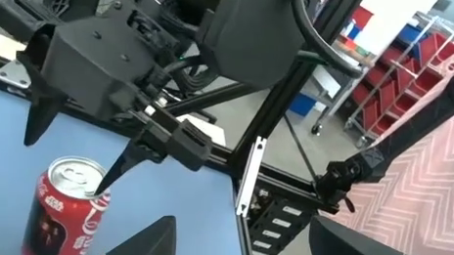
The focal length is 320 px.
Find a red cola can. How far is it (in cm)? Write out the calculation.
Location: (67, 207)
Edge pixels: (31, 208), (98, 225)
Span in pixels = sqrt((98 - 31)^2 + (225 - 208)^2) = 69 px
Physical span ≈ 6.1 cm
Distance = focal length * physical span / span in pixels = 320 * 6.1 / 69 = 28.3 cm
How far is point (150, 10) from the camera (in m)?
0.239
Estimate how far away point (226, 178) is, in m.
0.649
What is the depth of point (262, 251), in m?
0.807
